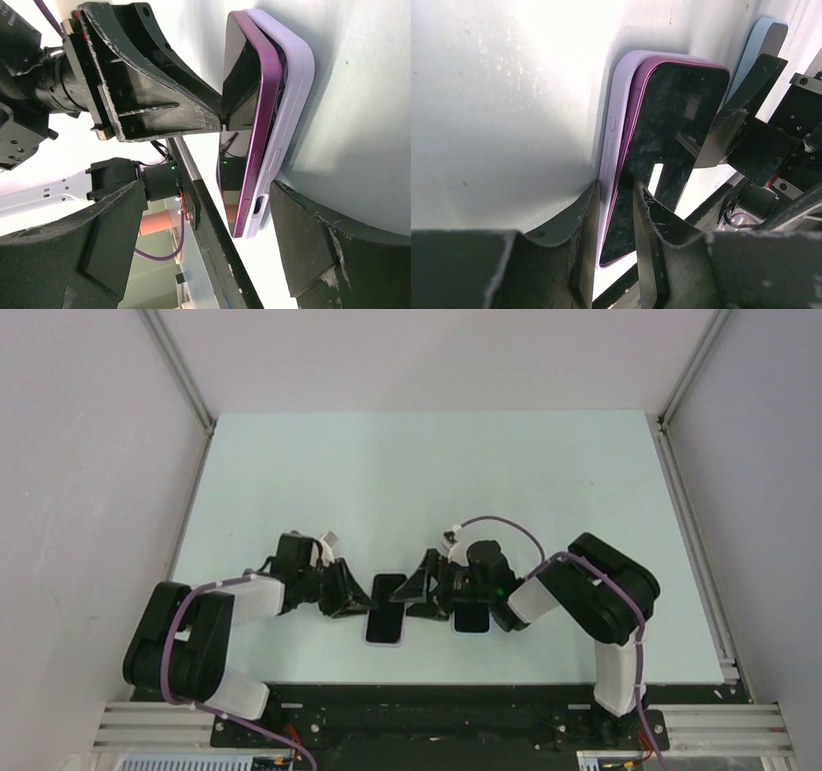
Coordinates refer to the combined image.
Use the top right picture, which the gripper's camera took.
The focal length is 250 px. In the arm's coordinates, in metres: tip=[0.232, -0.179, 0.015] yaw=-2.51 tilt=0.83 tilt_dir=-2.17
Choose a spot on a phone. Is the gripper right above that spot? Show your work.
Phone: at (668, 128)
Where the gripper would land: (615, 186)
Gap right in the image ≈ 0.033 m
Gap up in the image ≈ 0.029 m
Image right, in the arm's axes = (cos(yaw), sin(yaw)) = (cos(-2.51), sin(-2.51)) = (-0.807, -0.590)
Image up, in the arm's axes = (-sin(yaw), cos(yaw)) = (0.590, -0.807)
Move = gap right · image right + gap up · image up = 0.033 · (-0.807, -0.590) + 0.029 · (0.590, -0.807) = (-0.010, -0.043) m
Goal = tip + move = (0.232, -0.179) + (-0.010, -0.043) = (0.222, -0.222) m
Distance to move = √((-0.010)² + (-0.043)²) = 0.044 m
Lined up (within 0.02 m)? 0.044 ≥ 0.02, so no
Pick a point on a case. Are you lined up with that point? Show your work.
Case: at (617, 109)
Where the gripper would land: (615, 186)
Gap right in the image ≈ 0.004 m
Gap up in the image ≈ 0.048 m
Image right, in the arm's axes = (cos(yaw), sin(yaw)) = (cos(-2.51), sin(-2.51)) = (-0.807, -0.590)
Image up, in the arm's axes = (-sin(yaw), cos(yaw)) = (0.590, -0.807)
Move = gap right · image right + gap up · image up = 0.004 · (-0.807, -0.590) + 0.048 · (0.590, -0.807) = (0.025, -0.041) m
Goal = tip + move = (0.232, -0.179) + (0.025, -0.041) = (0.257, -0.220) m
Distance to move = √(0.025² + (-0.041)²) = 0.048 m
Lined up (within 0.02 m)? 0.048 ≥ 0.02, so no
